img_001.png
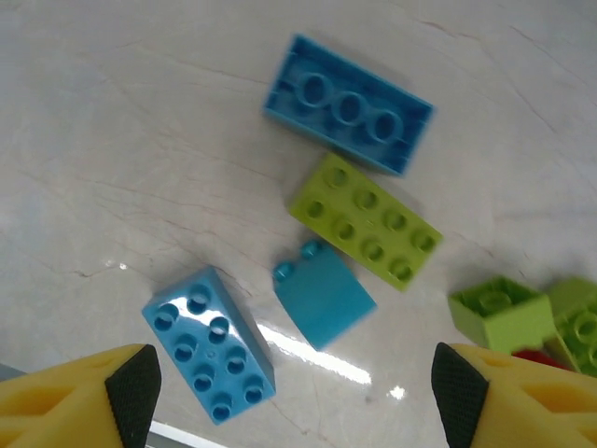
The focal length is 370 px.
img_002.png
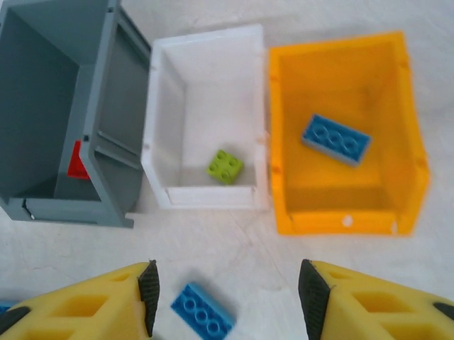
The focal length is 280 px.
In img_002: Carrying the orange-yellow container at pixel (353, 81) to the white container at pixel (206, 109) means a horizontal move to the left in the frame.
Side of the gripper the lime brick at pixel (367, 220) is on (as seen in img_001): right
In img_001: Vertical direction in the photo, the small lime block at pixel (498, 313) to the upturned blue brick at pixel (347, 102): up.
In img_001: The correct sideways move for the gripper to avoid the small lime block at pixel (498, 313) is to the left.
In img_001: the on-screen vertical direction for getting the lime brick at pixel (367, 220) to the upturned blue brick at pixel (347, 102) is up
